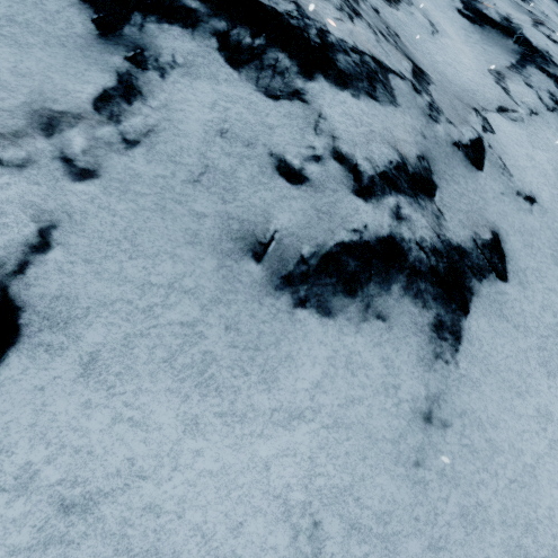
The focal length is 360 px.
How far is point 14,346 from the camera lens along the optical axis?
144 centimetres

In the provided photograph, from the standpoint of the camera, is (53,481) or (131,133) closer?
(53,481)

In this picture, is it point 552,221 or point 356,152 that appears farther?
point 552,221

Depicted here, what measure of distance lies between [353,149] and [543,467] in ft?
8.95

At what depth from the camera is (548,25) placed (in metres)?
8.95

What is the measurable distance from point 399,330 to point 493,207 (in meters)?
2.36

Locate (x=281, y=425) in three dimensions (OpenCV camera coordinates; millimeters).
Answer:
(4, 746, 1925)

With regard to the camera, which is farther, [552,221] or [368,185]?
[552,221]

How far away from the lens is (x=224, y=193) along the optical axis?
2.22 metres

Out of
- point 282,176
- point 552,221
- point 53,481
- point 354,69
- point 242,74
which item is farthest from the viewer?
point 552,221

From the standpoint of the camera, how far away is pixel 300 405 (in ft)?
6.63

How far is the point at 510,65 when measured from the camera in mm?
7063

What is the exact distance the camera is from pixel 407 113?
3.67m

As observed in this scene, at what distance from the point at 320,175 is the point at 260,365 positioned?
4.78 feet

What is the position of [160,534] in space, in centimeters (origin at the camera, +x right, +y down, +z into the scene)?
(-48, 101, 150)

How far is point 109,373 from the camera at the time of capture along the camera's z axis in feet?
5.25

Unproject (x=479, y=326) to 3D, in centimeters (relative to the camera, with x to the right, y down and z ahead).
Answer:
(165, 38, 314)

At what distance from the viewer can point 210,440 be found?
1721 millimetres

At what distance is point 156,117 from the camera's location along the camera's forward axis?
2183mm

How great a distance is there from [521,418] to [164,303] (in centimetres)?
281

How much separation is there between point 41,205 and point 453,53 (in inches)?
282

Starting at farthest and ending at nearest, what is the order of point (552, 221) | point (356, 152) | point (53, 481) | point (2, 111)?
point (552, 221) > point (356, 152) > point (2, 111) > point (53, 481)

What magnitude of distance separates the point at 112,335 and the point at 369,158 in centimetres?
237
